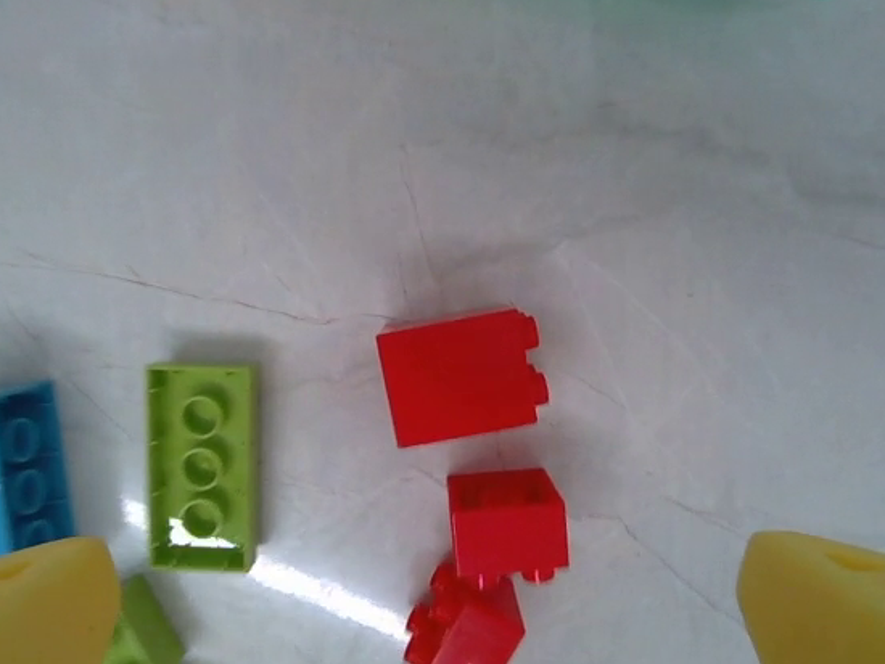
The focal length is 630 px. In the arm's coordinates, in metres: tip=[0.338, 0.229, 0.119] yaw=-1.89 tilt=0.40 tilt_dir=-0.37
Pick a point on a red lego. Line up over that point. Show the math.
Red lego: at (461, 378)
Going straight down, the gripper lands at: (419, 446)
Offset right in the picture ≈ 0.012 m
Offset up in the picture ≈ 0.019 m
Picture right, in the arm's axes = (cos(yaw), sin(yaw)) = (cos(-1.89), sin(-1.89)) = (-0.314, -0.949)
Picture up, in the arm's axes = (-sin(yaw), cos(yaw)) = (0.949, -0.314)
Move = offset right × picture right + offset up × picture up = 0.012 × (-0.314, -0.949) + 0.019 × (0.949, -0.314) = (0.014, -0.017) m
New position = tip + move = (0.338, 0.229) + (0.014, -0.017) = (0.352, 0.212) m
Length of the move = √(0.014² + (-0.017)²) = 0.022 m
Lined up already (within 0.02 m)? 0.022 ≥ 0.02, so no
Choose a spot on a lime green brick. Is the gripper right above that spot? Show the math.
Lime green brick: at (203, 409)
Going straight down, the gripper lands at: (419, 446)
Offset right in the picture ≈ -0.064 m
Offset up in the picture ≈ 0.007 m
Picture right, in the arm's axes = (cos(yaw), sin(yaw)) = (cos(-1.89), sin(-1.89)) = (-0.314, -0.949)
Picture up, in the arm's axes = (-sin(yaw), cos(yaw)) = (0.949, -0.314)
Move = offset right × picture right + offset up × picture up = -0.064 × (-0.314, -0.949) + 0.007 × (0.949, -0.314) = (0.027, 0.059) m
New position = tip + move = (0.338, 0.229) + (0.027, 0.059) = (0.365, 0.288) m
Length of the move = √(0.027² + 0.059²) = 0.065 m
Lined up (within 0.02 m)? 0.065 ≥ 0.02, so no
